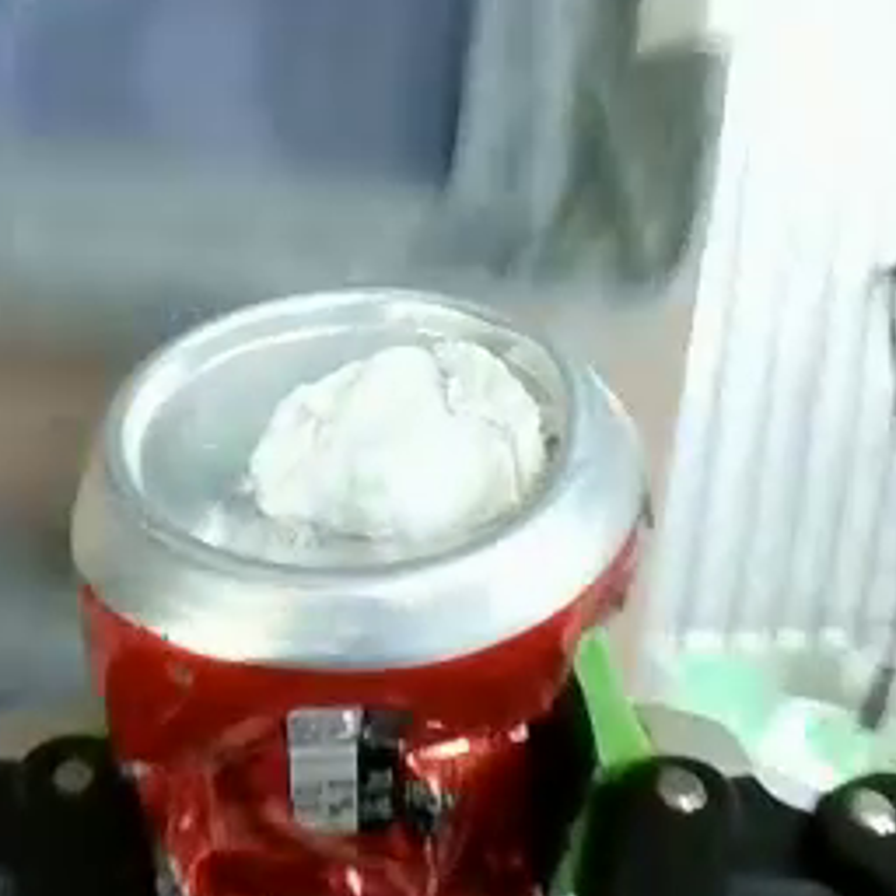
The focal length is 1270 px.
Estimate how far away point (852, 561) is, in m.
0.608
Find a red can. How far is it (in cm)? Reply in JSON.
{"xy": [365, 617], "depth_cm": 10.7}
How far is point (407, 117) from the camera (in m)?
0.372
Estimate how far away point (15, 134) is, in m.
0.339
